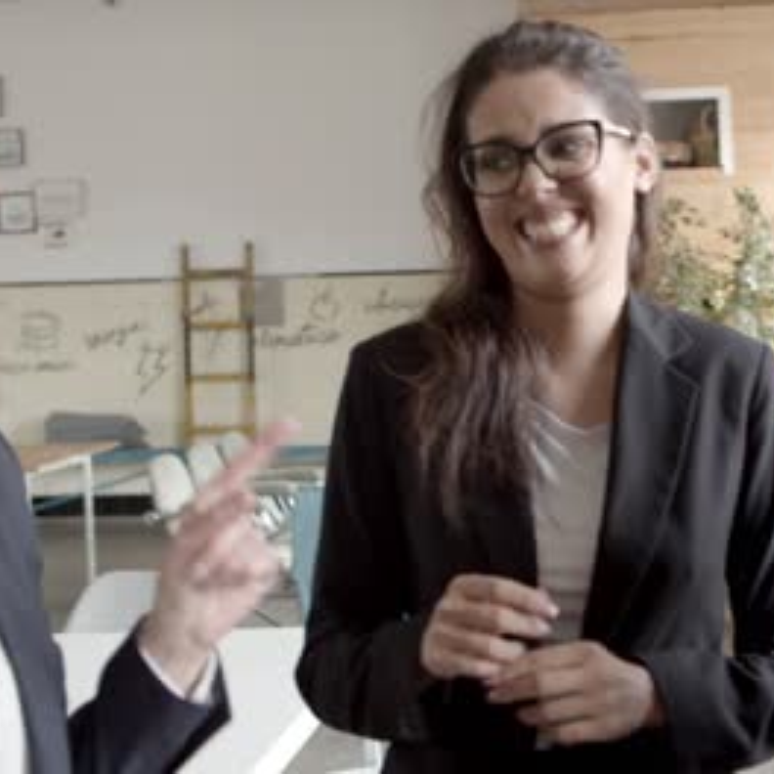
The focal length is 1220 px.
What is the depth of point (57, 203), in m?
7.818
